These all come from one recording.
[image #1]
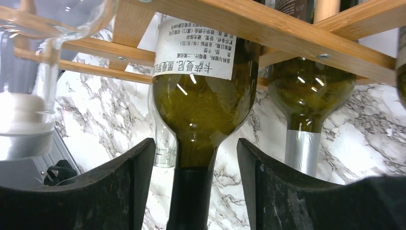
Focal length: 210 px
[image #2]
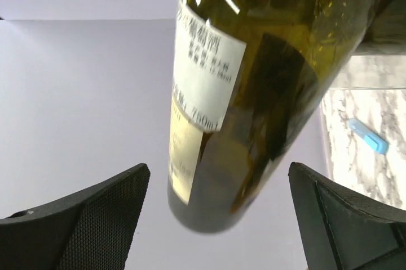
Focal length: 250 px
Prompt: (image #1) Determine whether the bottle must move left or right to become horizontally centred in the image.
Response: left

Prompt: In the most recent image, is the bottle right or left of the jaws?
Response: right

